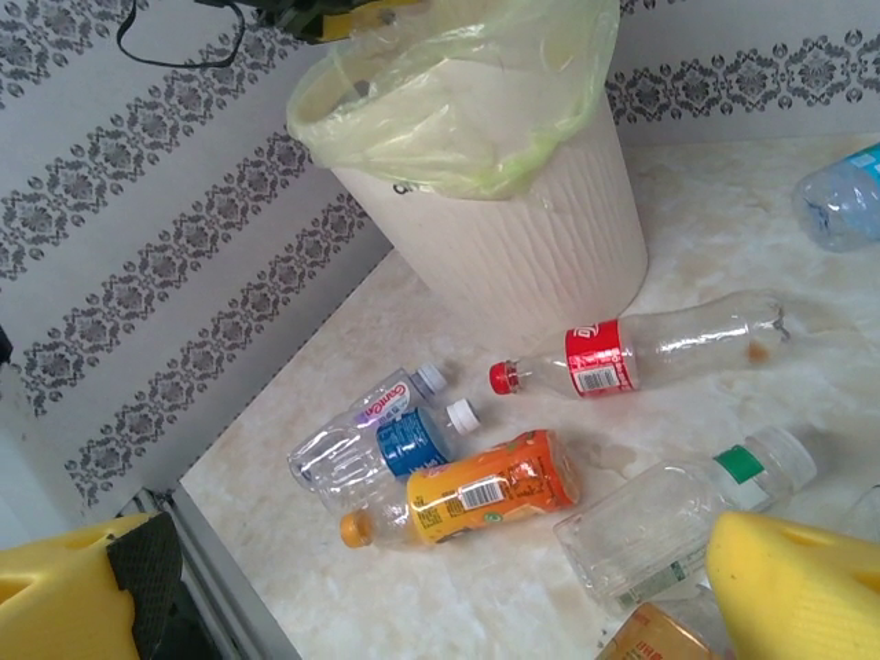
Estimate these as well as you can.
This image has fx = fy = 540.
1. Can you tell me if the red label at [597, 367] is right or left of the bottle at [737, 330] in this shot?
left
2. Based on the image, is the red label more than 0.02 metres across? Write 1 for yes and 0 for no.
1
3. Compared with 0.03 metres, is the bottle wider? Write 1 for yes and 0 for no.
1
